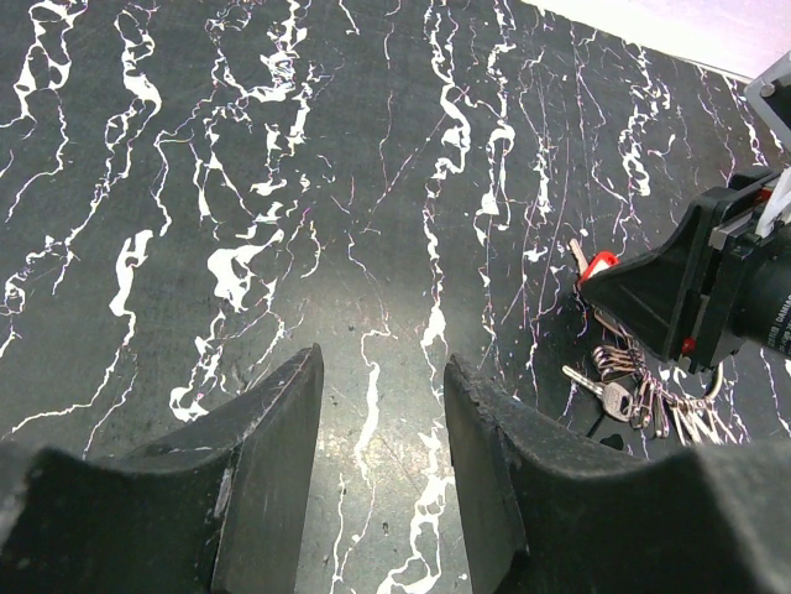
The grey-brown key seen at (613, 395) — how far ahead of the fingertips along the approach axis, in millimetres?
76 mm.
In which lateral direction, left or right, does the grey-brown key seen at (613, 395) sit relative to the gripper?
Right.
